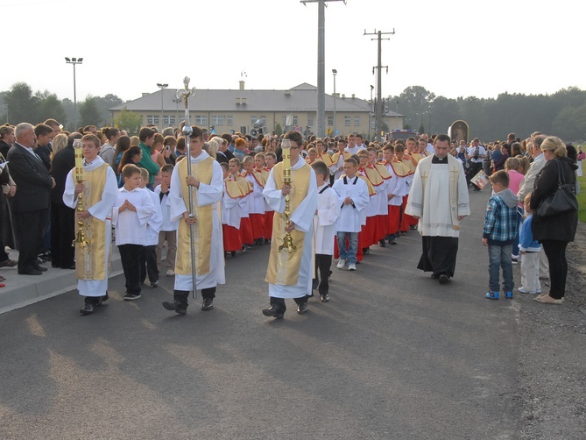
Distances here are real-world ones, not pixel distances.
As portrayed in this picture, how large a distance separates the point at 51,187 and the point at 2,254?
158 centimetres

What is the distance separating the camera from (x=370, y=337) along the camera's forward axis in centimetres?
739

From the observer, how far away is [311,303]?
9.10m

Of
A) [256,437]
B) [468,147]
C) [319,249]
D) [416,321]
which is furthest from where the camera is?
[468,147]

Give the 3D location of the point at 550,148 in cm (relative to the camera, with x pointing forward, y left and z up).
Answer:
(887, -318, 88)

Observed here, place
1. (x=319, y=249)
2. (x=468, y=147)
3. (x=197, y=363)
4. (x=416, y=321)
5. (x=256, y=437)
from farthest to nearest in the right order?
(x=468, y=147)
(x=319, y=249)
(x=416, y=321)
(x=197, y=363)
(x=256, y=437)

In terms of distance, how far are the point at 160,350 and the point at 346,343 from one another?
1.82 metres

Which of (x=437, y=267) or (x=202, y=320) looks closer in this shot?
(x=202, y=320)

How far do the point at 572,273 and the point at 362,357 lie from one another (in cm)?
647

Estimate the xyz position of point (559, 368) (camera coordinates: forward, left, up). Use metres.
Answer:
(6.38, -2.37, -1.32)

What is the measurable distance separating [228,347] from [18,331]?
2.38m

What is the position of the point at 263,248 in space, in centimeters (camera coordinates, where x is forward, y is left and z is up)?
(1422, 59, -56)

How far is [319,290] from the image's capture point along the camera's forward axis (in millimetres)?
9270

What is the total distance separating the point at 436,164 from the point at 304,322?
3.76m

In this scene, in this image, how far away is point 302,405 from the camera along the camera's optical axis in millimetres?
5441

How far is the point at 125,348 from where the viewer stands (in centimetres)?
702

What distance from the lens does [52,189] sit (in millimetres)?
10773

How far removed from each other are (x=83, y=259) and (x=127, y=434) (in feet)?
13.1

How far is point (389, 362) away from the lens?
6.51m

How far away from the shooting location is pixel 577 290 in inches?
406

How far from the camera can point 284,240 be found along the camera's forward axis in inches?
331

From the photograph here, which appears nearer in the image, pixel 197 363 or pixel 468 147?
pixel 197 363

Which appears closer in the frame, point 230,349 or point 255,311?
point 230,349
